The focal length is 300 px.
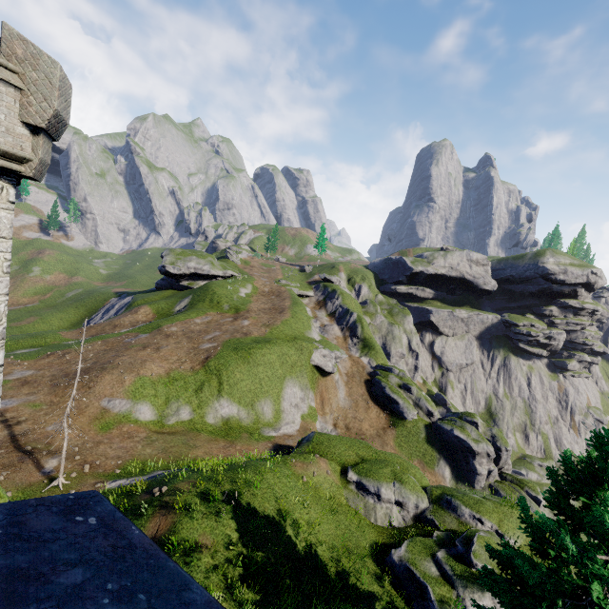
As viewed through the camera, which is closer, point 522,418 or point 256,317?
point 256,317

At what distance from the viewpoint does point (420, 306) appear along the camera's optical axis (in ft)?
217

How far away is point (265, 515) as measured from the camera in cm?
1449

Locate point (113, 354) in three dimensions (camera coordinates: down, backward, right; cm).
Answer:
(476, -2903, -1819)

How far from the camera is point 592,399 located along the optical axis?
213 ft

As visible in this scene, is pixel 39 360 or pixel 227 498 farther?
pixel 39 360

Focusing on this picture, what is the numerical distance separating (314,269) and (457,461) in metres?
49.9

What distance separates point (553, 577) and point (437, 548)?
8876 millimetres

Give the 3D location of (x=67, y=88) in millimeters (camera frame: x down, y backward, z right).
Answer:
(-6415, -9062, -7066)

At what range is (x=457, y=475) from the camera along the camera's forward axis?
30359 millimetres

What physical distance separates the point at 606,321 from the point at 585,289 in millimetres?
20658

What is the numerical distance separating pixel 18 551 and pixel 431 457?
36284mm

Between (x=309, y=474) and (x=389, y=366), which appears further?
(x=389, y=366)

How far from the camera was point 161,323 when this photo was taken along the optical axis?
36812 millimetres

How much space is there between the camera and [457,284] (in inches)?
2682

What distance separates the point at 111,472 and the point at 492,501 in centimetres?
2340

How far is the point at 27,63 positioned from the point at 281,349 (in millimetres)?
27413

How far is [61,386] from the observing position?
24125 millimetres

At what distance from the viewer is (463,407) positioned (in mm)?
60562

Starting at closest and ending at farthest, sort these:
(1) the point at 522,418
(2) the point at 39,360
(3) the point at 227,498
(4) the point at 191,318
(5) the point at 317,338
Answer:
(3) the point at 227,498 < (2) the point at 39,360 < (4) the point at 191,318 < (5) the point at 317,338 < (1) the point at 522,418

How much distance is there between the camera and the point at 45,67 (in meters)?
8.21

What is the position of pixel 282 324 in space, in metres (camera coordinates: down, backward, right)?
(2.57, -40.19, -2.95)

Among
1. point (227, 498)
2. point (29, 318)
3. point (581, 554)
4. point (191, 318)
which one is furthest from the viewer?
point (29, 318)
